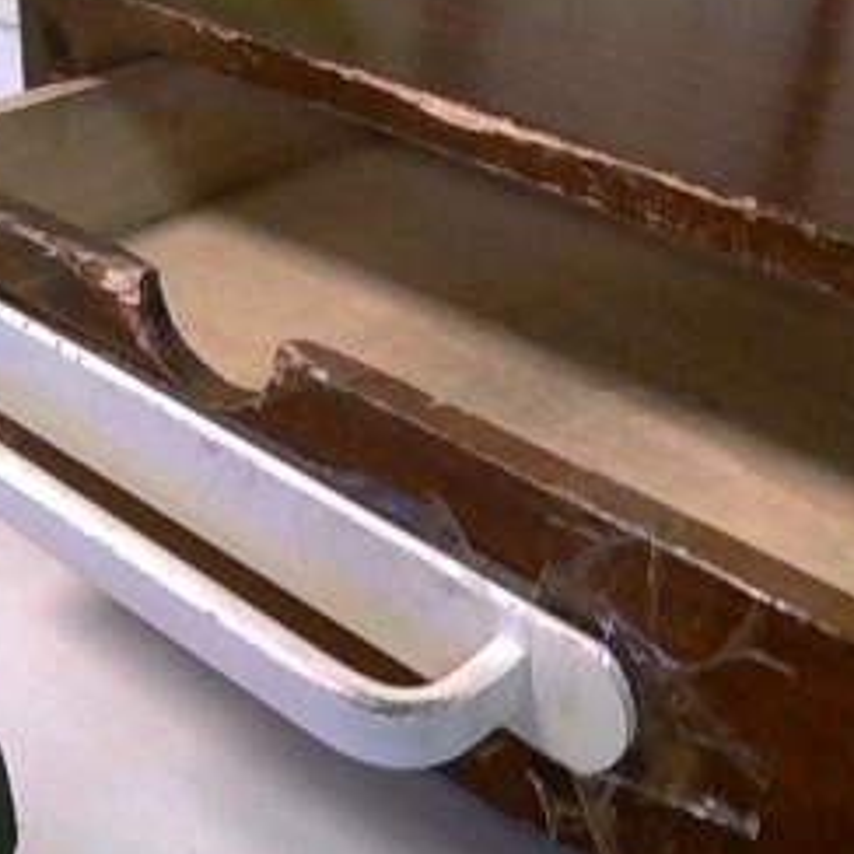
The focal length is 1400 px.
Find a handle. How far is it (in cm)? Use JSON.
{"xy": [512, 666], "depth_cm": 23.9}
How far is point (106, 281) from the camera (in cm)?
28.9
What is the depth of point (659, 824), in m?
0.25
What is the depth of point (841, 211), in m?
0.30
